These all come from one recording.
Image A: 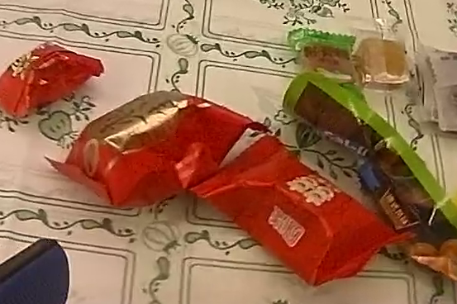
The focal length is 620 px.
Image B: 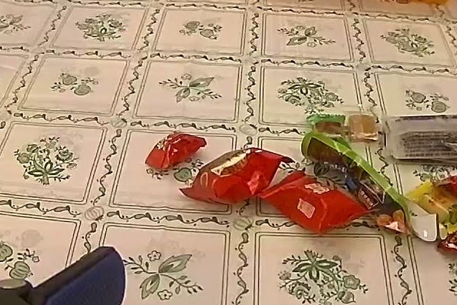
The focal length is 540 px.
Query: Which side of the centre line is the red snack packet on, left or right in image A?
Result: right
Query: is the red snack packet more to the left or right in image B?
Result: right
